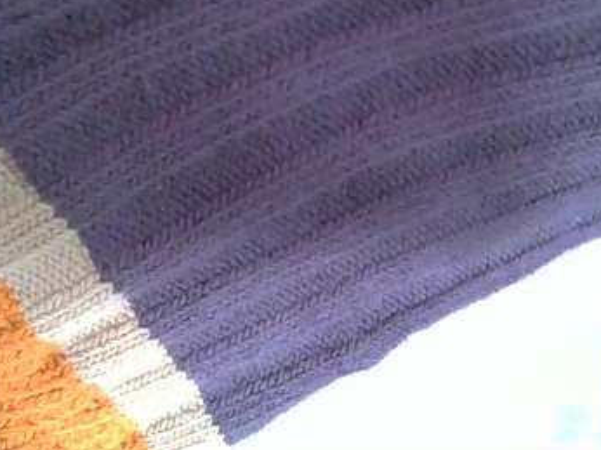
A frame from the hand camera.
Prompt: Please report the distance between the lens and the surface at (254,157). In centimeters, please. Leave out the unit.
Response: 8.0

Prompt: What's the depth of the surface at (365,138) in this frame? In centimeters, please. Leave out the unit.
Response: 8.6

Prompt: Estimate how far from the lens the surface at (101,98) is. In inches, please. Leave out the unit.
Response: 2.7

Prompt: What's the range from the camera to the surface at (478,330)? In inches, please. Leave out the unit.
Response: 5.6

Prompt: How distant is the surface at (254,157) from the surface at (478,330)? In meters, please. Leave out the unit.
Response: 0.081

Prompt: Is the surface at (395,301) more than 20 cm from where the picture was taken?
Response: no

